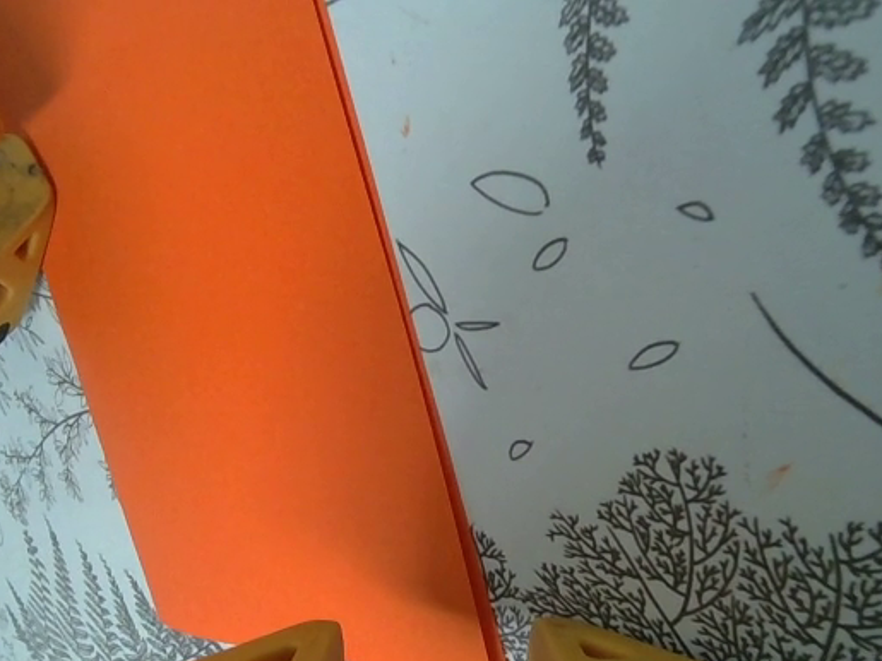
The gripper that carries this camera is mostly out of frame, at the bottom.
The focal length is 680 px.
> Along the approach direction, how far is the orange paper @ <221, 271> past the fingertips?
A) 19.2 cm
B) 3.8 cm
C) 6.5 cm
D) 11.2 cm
B)
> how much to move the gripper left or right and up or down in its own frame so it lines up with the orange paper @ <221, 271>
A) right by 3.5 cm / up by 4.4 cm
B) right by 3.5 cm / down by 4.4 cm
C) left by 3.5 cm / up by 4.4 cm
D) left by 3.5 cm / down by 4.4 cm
C)
